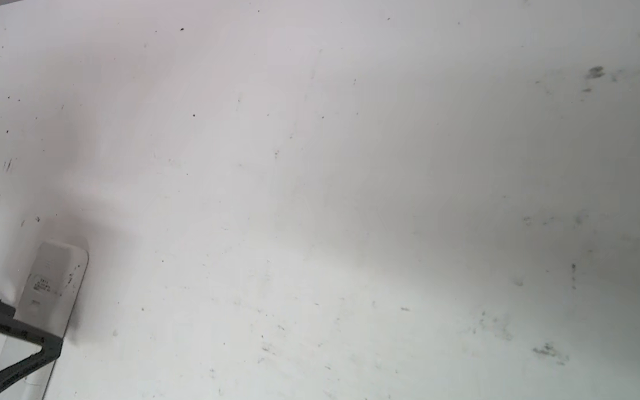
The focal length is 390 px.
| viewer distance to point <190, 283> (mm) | 251 |
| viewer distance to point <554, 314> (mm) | 194 |
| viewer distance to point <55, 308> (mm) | 269 |
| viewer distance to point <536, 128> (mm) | 224 |
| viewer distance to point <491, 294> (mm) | 203 |
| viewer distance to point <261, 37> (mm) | 304 |
